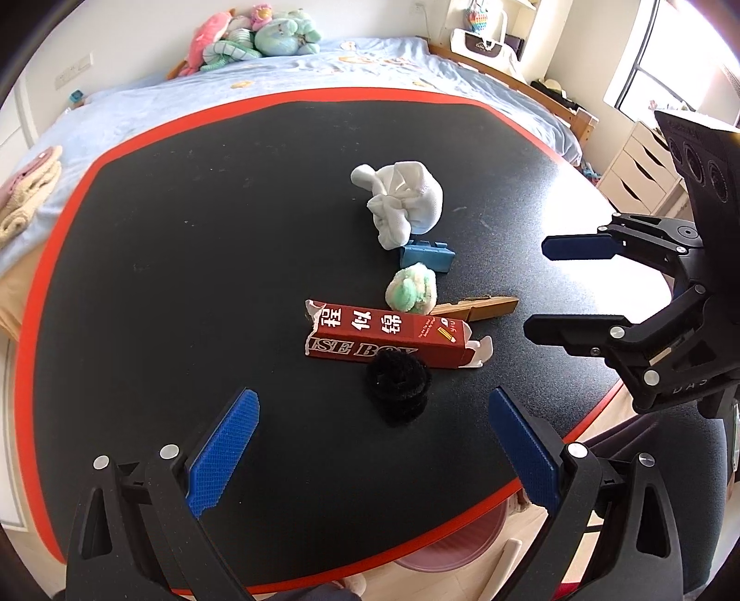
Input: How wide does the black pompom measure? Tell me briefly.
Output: Looks like 1.1 inches.
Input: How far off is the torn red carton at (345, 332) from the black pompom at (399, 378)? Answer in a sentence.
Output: It comes to 1.3 inches.
